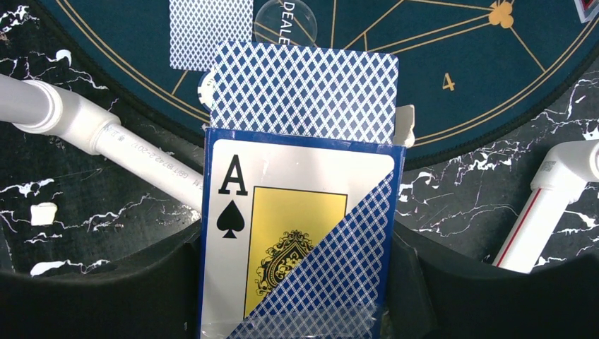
[request] Please report the distance between the lens and the point at (229, 218). Tell me briefly.
[reply] That's 0.100 m.
[request] What depth does the camera see the point at (201, 318) at? Tell me briefly.
[reply] I'd say 0.099 m.
[request] Between the point at (470, 135) and the point at (212, 200), which is nearer the lens? Tell me briefly.
[reply] The point at (212, 200) is closer to the camera.
[request] Estimate the distance between the camera and the point at (292, 146). Tell me briefly.
[reply] Estimated at 0.100 m.
